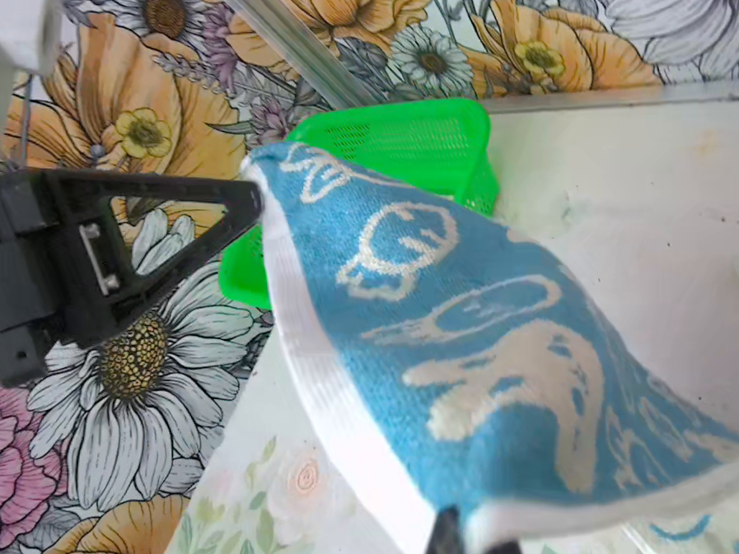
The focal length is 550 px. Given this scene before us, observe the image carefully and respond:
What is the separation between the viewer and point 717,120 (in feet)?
1.59

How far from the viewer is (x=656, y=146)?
1.706ft

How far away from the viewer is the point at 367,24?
743 mm

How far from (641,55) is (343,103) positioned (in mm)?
490

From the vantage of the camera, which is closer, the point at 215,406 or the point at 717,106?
the point at 717,106

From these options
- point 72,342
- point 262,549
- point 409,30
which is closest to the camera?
point 72,342

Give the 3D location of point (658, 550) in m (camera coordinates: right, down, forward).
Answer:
(0.211, 0.186, 0.390)

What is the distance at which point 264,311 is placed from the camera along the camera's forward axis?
2.877 ft

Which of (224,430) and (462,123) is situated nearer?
(462,123)

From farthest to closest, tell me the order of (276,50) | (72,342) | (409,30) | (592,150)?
(276,50)
(409,30)
(592,150)
(72,342)

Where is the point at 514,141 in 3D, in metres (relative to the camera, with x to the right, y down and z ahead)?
(0.181, -0.156, 0.657)

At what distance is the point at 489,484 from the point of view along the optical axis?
0.10 m

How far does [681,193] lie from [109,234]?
466 mm

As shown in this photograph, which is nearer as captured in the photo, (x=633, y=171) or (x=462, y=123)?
(x=633, y=171)

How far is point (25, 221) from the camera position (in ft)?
0.70

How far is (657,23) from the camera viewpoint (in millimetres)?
497

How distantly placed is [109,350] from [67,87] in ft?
0.95

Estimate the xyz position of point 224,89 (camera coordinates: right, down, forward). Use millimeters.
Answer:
(-191, -241, 787)

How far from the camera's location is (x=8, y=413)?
2.286 feet

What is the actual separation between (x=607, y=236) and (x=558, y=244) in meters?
0.05

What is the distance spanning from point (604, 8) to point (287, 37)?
1.546 feet

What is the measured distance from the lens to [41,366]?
22.1cm

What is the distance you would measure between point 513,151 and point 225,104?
40.3cm
